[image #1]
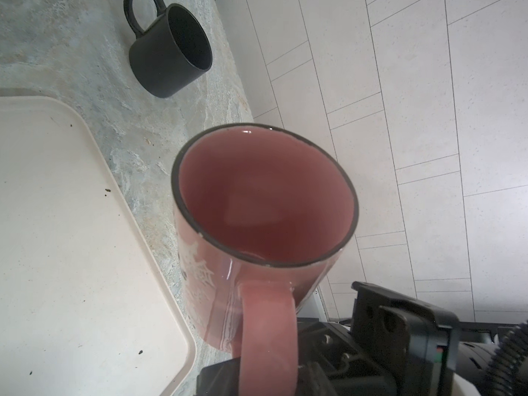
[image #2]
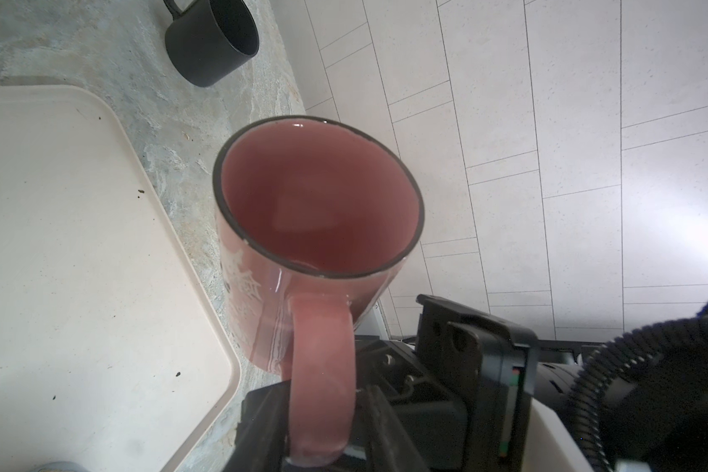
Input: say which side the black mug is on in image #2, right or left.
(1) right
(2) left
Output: (2)
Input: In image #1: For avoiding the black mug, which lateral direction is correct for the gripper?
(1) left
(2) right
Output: (2)
